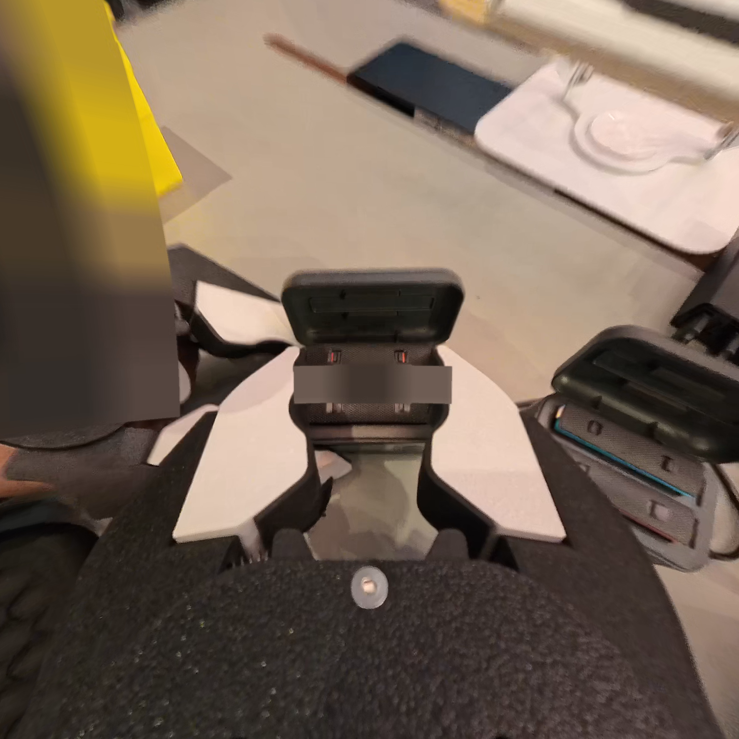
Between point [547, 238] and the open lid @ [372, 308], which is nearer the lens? The open lid @ [372, 308]
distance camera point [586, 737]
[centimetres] Approx. 3.6 cm
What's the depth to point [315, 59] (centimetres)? Approx. 34.4 cm
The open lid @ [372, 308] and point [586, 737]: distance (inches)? Approx. 4.8 in
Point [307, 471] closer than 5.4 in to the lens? Yep
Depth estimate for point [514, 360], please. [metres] Approx. 0.206 m
